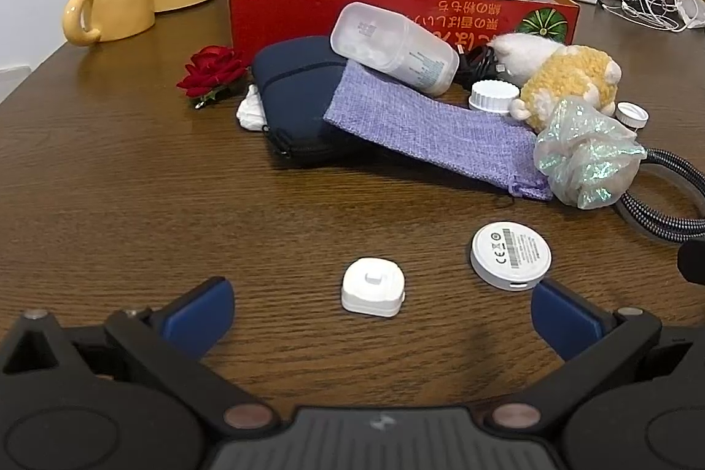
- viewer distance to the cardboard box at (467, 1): 37.9 cm
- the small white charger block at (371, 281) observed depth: 19.8 cm
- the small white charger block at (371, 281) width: 2.7 cm
